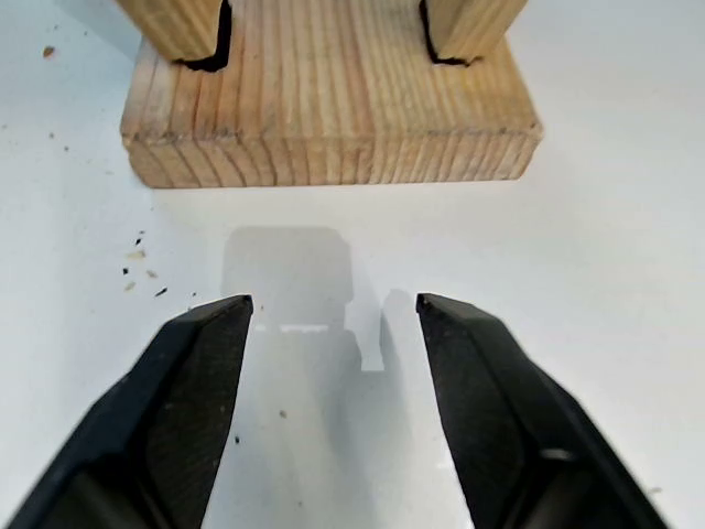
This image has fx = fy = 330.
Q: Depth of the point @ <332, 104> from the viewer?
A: around 132 mm
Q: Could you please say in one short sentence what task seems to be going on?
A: A gripper seems to be working on a wooden assembly with pieces fitted into slots.
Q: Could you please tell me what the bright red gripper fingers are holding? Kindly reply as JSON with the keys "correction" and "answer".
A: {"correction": "The gripper fingers are black, not bright red.", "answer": "They are open and nothing is held between them."}
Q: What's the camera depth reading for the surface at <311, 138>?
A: around 126 mm
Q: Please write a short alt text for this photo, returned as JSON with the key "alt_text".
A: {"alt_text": "An open gripper in front of a wooden block with two wooden pieces set in its slots, on a white surface with scattered specks."}
